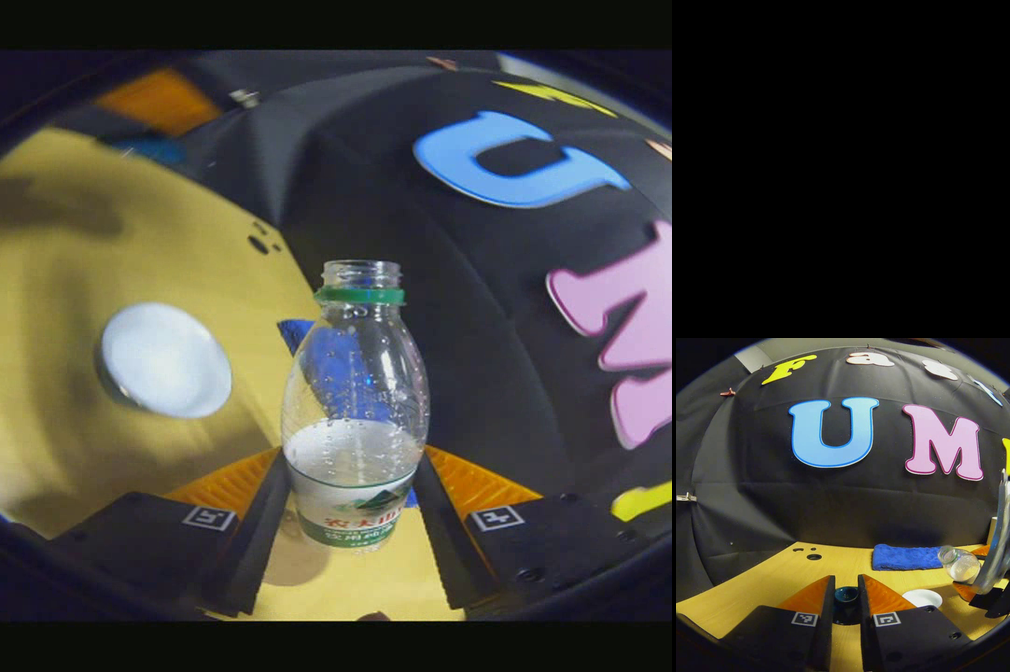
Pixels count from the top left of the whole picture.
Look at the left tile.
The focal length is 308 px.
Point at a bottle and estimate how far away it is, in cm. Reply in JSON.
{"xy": [356, 411], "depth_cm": 11.0}
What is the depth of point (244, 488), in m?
0.11
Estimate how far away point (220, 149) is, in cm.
55.2
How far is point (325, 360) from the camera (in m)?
0.11
